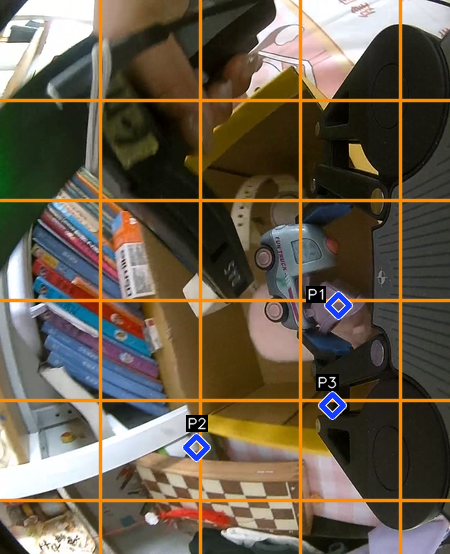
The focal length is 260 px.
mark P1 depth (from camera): 12 cm.
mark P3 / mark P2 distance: 44 cm.
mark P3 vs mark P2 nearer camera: Mark P3.
